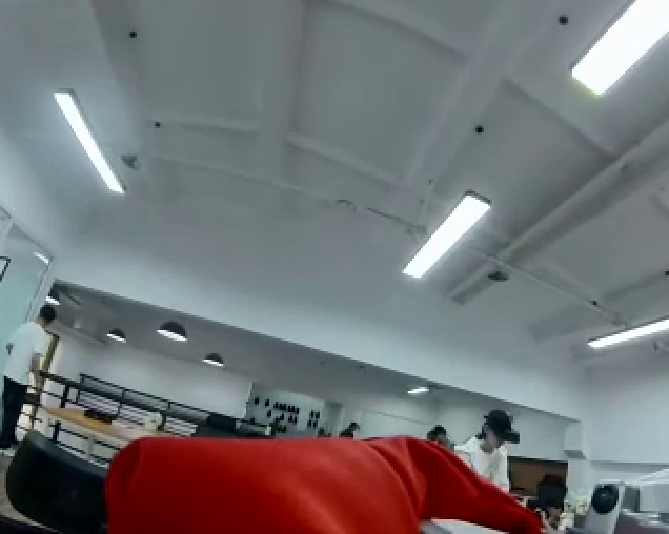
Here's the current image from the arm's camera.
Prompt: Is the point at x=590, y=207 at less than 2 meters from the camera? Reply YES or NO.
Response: NO

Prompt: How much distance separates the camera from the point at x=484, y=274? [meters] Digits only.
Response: 3.87

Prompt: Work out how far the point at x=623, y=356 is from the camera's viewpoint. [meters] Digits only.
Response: 3.92

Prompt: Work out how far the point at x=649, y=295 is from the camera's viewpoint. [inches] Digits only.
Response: 117

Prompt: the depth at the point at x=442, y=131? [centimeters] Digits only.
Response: 275

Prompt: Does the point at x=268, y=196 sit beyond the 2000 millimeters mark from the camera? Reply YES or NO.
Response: YES

